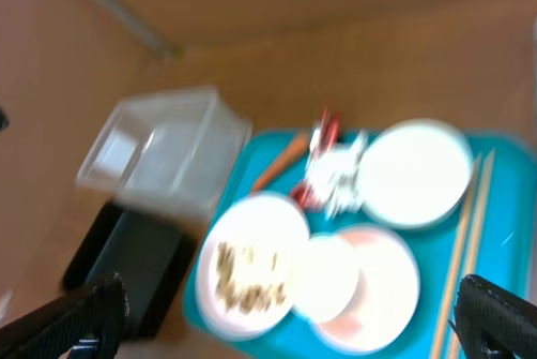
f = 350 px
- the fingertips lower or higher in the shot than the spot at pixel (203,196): Lower.
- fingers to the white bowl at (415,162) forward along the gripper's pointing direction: 11 in.
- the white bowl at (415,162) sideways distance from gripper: Right: 5 in.
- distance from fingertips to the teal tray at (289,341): 14 in.
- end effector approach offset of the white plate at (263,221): 14 in.
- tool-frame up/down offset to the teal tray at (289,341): Down: 11 in.
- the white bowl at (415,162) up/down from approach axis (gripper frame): Down: 3 in.
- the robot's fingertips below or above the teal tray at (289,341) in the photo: Above.
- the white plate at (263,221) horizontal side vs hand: Left.
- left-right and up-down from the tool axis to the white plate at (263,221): Left: 2 in and down: 8 in.
